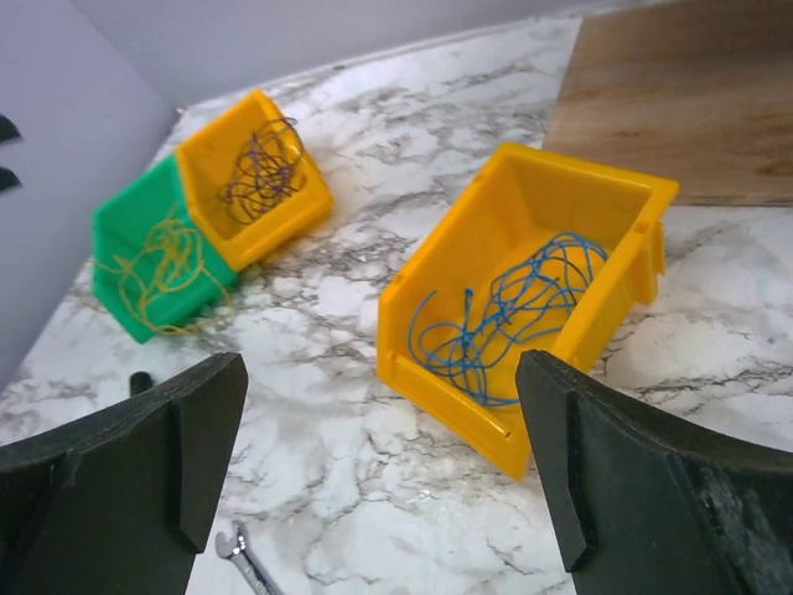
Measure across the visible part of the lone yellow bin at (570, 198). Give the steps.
Physical span ≈ 18.3 cm
Edges: (431, 413), (612, 167)
Span in the image = sqrt((612 - 431)^2 + (413 - 167)^2) = 305 px
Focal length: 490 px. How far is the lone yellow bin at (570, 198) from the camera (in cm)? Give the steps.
Distance = focal length * physical span / span in the image = 490 * 18.3 / 305 = 29.4 cm
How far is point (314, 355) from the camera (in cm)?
41.1
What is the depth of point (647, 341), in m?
0.302
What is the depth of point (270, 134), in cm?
55.1
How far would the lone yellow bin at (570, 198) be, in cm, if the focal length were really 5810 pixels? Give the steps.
Distance = focal length * physical span / span in the image = 5810 * 18.3 / 305 = 348.6 cm
